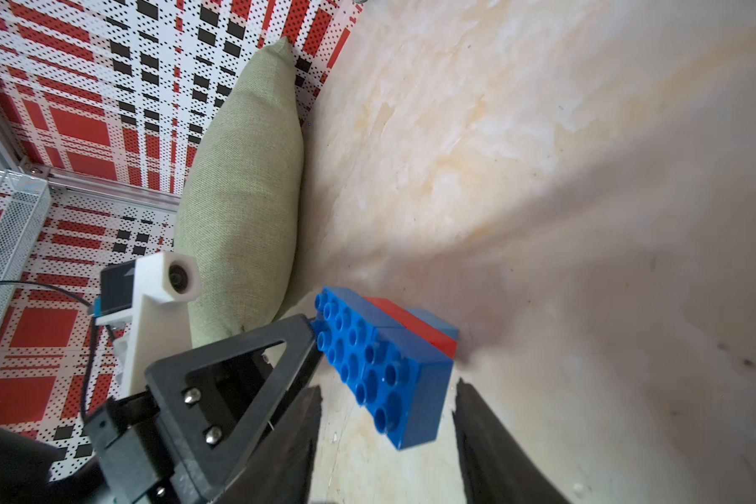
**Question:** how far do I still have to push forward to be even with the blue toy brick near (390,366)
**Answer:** 1.9 cm

